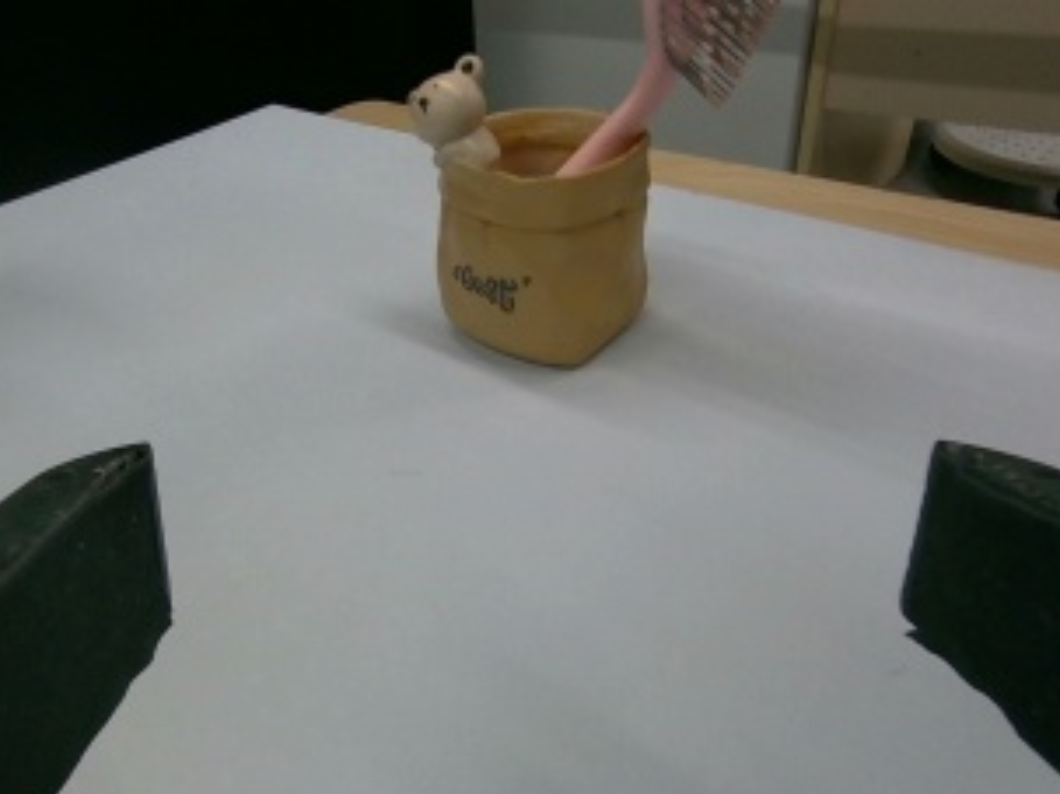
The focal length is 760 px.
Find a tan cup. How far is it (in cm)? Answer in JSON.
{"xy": [540, 257], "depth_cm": 26.5}
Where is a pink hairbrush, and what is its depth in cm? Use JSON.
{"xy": [694, 40], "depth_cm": 23.9}
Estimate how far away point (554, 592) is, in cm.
21.2
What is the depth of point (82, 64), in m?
1.11
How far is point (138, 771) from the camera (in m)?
0.18
